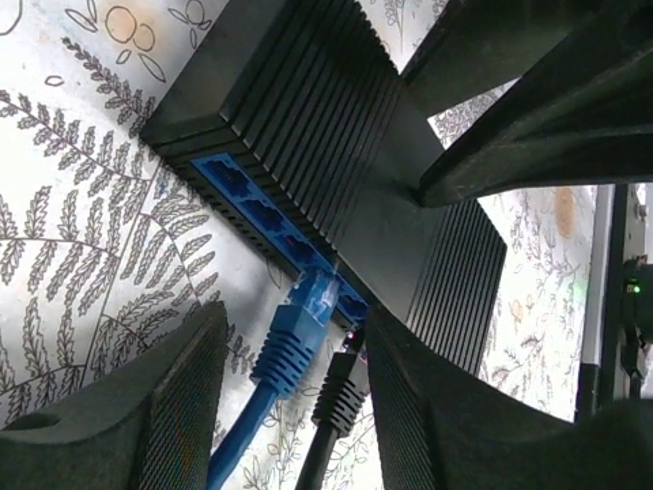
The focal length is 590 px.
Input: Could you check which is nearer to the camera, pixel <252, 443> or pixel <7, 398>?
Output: Pixel <7, 398>.
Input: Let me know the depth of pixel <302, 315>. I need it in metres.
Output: 0.155 m.
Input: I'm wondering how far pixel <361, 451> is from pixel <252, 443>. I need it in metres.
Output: 0.053 m.
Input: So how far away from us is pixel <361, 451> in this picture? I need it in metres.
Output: 0.200 m.
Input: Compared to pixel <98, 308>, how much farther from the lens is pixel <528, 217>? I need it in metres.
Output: 0.208 m.
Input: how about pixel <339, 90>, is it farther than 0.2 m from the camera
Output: No.
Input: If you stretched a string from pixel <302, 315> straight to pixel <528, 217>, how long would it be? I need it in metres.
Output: 0.218 m.
